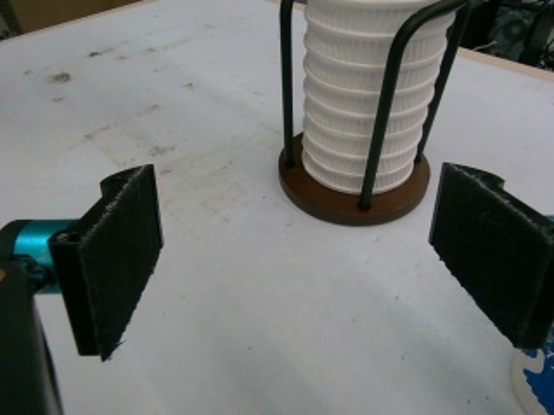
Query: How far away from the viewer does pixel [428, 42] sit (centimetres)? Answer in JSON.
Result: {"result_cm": 18.7}
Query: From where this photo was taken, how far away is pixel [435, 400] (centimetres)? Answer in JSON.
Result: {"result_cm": 16.8}
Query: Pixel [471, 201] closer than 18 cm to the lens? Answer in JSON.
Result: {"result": true}
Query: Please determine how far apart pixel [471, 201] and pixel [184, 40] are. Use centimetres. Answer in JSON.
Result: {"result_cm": 48.1}
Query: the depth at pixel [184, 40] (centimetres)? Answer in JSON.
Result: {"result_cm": 48.6}
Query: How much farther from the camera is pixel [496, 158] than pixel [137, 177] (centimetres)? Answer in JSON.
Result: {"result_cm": 19.4}
